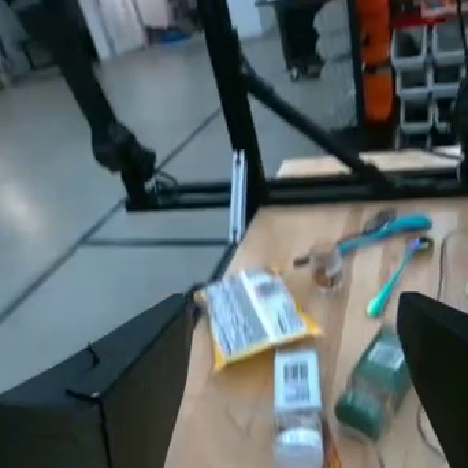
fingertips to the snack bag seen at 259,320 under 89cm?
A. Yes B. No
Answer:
A. Yes
